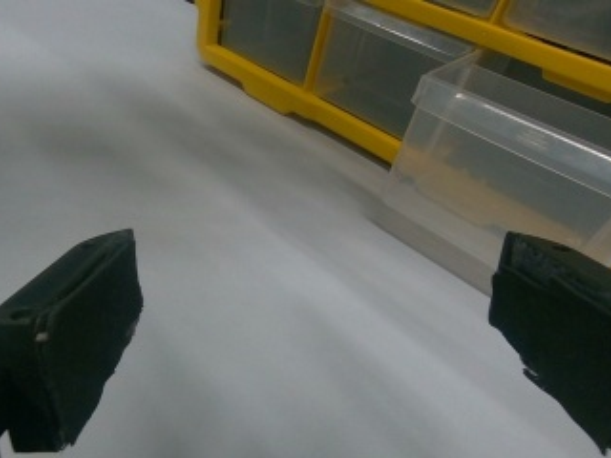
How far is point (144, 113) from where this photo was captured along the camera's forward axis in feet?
1.061

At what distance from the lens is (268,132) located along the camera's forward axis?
0.345 metres

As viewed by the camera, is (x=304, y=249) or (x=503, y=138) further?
(x=304, y=249)

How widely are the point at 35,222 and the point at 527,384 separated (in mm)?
263

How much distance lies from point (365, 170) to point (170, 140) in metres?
0.152

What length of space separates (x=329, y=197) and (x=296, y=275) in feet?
0.277

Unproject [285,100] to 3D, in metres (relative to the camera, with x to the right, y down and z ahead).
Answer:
(-0.018, -0.114, 0.367)

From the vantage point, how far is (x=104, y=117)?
0.304 meters

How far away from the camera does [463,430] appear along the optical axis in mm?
181

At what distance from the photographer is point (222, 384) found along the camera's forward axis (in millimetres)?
169

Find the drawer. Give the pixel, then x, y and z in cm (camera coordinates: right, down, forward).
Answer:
(526,182), at (10.5, -2.3, 20.8)

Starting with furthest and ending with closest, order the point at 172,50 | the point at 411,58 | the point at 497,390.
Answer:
the point at 172,50 > the point at 411,58 > the point at 497,390

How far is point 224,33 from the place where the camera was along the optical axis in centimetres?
39.8

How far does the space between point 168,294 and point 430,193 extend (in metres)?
0.153

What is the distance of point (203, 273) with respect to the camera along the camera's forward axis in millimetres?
211

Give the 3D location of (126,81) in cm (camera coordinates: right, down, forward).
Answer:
(-16.0, -13.3, 35.9)

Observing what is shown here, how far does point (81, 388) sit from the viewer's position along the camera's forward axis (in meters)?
0.065

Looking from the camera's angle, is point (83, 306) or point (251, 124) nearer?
point (83, 306)
